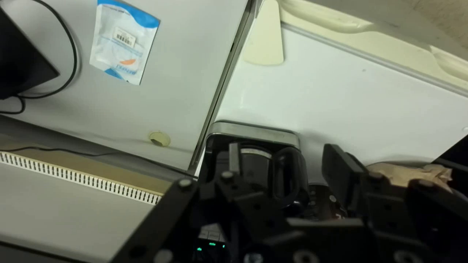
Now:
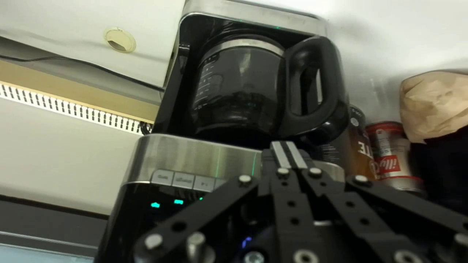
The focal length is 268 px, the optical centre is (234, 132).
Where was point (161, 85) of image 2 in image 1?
[186, 169]
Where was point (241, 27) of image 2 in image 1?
[244, 140]
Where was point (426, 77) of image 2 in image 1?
[374, 167]
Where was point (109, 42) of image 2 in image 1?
[151, 140]
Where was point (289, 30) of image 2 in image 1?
[274, 142]
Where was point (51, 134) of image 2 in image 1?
[104, 210]
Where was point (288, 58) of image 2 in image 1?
[274, 160]
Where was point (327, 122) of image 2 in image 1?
[294, 201]
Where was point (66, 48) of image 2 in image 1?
[119, 144]
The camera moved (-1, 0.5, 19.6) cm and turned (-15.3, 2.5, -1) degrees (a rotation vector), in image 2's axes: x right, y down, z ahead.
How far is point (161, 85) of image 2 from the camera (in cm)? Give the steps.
In image 1: (186, 169)
Lens distortion: small
Corrected for the turn = (186, 169) rotated by (15.3, -2.5, 1) degrees = (174, 96)
Shift in x = 174 - 161 = 13 px
Pixels from centre = 174 - 234 = -60 px
Depth = (focal length * move right - pixels from centre * move ahead) / shift = (268 * (-1) - (-60) * 19.6) / 13 = (-268 - (-1176)) / 13 = 908 / 13 = 69.8 cm
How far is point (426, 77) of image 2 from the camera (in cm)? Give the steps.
In image 1: (374, 167)
Lens distortion: small
Corrected for the turn = (374, 167) rotated by (15.3, -2.5, 1) degrees = (359, 97)
Shift in x = 359 - 426 = -67 px
Pixels from centre = 359 - 234 = 125 px
Depth = (focal length * move right - pixels from centre * move ahead) / shift = (268 * (-1) - 125 * 19.6) / (-67) = (-268 - 2450) / (-67) = -2718 / (-67) = 40.6 cm
